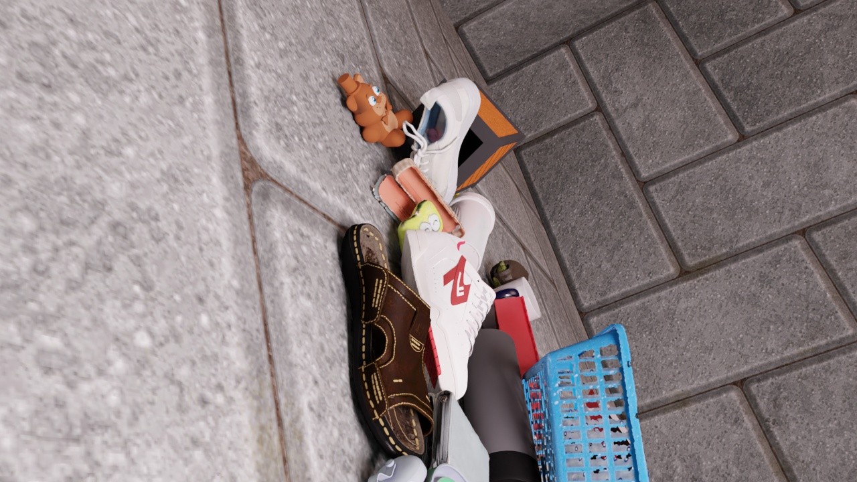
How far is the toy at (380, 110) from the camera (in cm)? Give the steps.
Opposite edges: (338, 82), (402, 129)
Actual size parallel to the image plane ~ 11.7 cm
Size in the image = sqrt((402 - 338)**2 + (129 - 82)**2) = 79 px
Focal length ~ 610 px
Distance from the camera = focal length * actual size / size in the image = 610 * 11.7 / 79 = 90.3 cm
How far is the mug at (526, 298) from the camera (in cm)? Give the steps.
Opposite edges: (503, 284), (540, 317)
Actual size parallel to the image plane ~ 9.0 cm
Size in the image = sqrt((540 - 503)**2 + (317 - 284)**2) = 50 px
Distance from the camera = focal length * actual size / size in the image = 610 * 9.0 / 50 = 109.8 cm
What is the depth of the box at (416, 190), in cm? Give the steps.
Opposite edges: (401, 160), (462, 236)
Actual size parallel to the image plane ~ 14.3 cm
Size in the image = sqrt((462 - 401)**2 + (236 - 160)**2) = 97 px
Distance from the camera = focal length * actual size / size in the image = 610 * 14.3 / 97 = 89.9 cm
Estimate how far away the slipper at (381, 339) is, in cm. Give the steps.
Opposite edges: (373, 225), (394, 456)
Actual size parallel to the image plane ~ 23.0 cm
Size in the image = sqrt((394 - 373)**2 + (456 - 225)**2) = 232 px
Distance from the camera = focal length * actual size / size in the image = 610 * 23.0 / 232 = 60.5 cm
